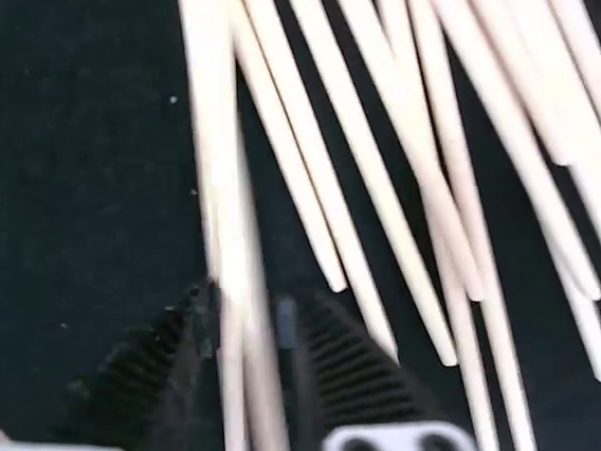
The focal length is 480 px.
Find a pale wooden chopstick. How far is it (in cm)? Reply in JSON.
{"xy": [249, 54], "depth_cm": 10.9}
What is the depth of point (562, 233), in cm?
13.2
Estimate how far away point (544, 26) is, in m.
0.114
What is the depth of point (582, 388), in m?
0.165
